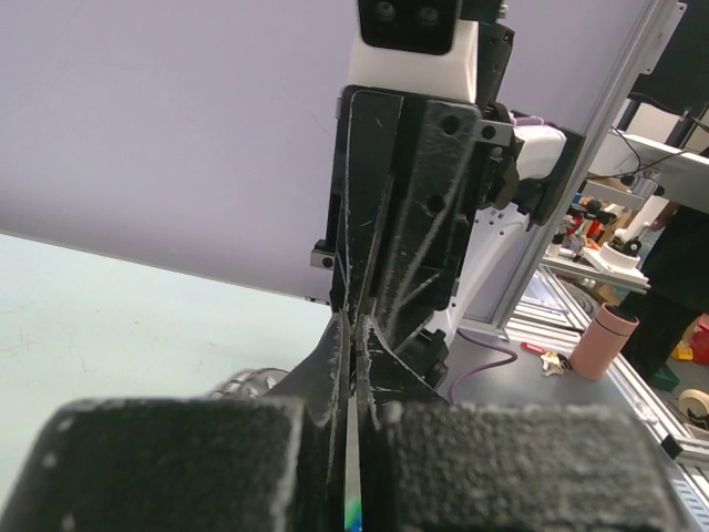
- depth reading for the spot at x=293, y=288: 85 cm
- the spot at x=546, y=279 observed depth: 118 cm
- Euclidean distance the spot at x=293, y=288 to the spot at x=410, y=24: 70 cm
- camera range to the spot at x=196, y=62: 66 cm
- closer one (the spot at x=357, y=203, the spot at x=614, y=399): the spot at x=357, y=203
